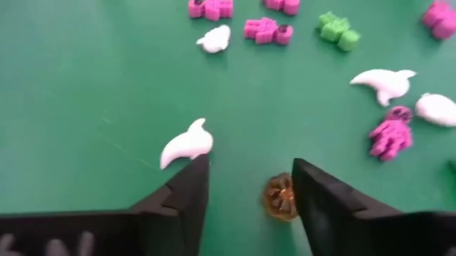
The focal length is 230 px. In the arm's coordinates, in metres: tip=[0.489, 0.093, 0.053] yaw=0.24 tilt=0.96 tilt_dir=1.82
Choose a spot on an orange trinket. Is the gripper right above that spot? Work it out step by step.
Orange trinket: pixel (279, 198)
Where the gripper would land: (250, 185)
Gap right in the image ≈ 0.016 m
Gap up in the image ≈ -0.008 m
Image right, in the arm's axes = (cos(yaw), sin(yaw)) = (cos(0.24), sin(0.24)) = (0.971, 0.238)
Image up, in the arm's axes = (-sin(yaw), cos(yaw)) = (-0.238, 0.971)
Move = gap right × image right + gap up × image up = 0.016 × (0.971, 0.238) + (-0.008) × (-0.238, 0.971) = (0.017, -0.004) m
Goal = tip + move = (0.489, 0.093) + (0.017, -0.004) = (0.506, 0.089) m
Length of the move = √(0.017² + (-0.004)²) = 0.017 m
Lined up (within 0.02 m)? 0.017 < 0.02, so yes
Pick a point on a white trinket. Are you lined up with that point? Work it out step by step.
White trinket: pixel (187, 143)
Where the gripper would land: (250, 185)
Gap right in the image ≈ -0.035 m
Gap up in the image ≈ 0.021 m
Image right, in the arm's axes = (cos(yaw), sin(yaw)) = (cos(0.24), sin(0.24)) = (0.971, 0.238)
Image up, in the arm's axes = (-sin(yaw), cos(yaw)) = (-0.238, 0.971)
Move = gap right × image right + gap up × image up = -0.035 × (0.971, 0.238) + 0.021 × (-0.238, 0.971) = (-0.039, 0.012) m
Goal = tip + move = (0.489, 0.093) + (-0.039, 0.012) = (0.450, 0.105) m
Length of the move = √((-0.039)² + 0.012²) = 0.041 m
Lined up (within 0.02 m)? 0.041 ≥ 0.02, so no
